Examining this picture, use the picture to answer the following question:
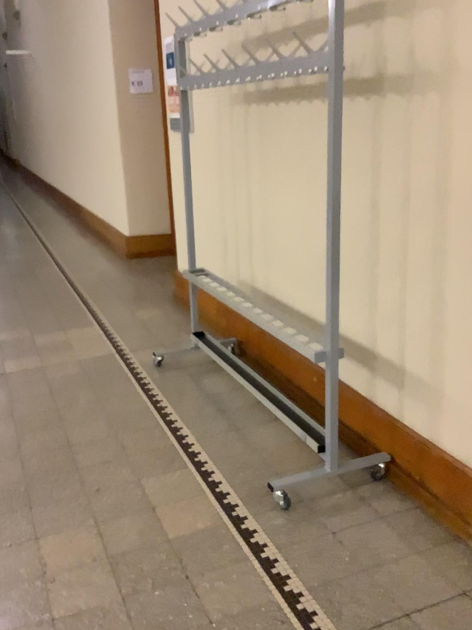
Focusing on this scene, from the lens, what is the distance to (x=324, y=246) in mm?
2237

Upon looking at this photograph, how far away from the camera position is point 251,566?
2.03m

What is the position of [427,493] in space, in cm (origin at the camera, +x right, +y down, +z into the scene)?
(66, 61, 228)

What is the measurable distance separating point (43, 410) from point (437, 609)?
198 centimetres

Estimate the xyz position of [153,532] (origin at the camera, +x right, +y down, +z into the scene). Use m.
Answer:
(-0.27, 0.72, 2.21)

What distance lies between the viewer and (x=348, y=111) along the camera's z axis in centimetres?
243

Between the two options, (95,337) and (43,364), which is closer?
(43,364)

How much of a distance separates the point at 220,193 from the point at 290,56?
1610 millimetres

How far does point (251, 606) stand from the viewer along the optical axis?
1.88 metres

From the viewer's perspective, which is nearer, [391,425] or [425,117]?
[425,117]

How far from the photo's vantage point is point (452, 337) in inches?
82.7

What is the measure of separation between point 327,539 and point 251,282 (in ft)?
5.65

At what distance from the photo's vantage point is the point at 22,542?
2185 mm

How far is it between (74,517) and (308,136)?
178cm

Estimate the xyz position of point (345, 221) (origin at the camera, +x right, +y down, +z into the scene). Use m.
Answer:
(0.43, -0.37, 2.56)

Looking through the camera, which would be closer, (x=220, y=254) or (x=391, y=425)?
(x=391, y=425)

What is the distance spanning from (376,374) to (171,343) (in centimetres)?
163

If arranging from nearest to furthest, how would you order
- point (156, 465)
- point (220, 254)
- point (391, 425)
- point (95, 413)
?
point (391, 425), point (156, 465), point (95, 413), point (220, 254)

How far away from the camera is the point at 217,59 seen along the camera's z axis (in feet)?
9.80

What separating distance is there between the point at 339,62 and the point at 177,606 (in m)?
1.72

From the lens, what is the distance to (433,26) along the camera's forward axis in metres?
1.94

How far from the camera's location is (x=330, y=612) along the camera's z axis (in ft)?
6.03

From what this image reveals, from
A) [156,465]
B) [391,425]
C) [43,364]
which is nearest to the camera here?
[391,425]
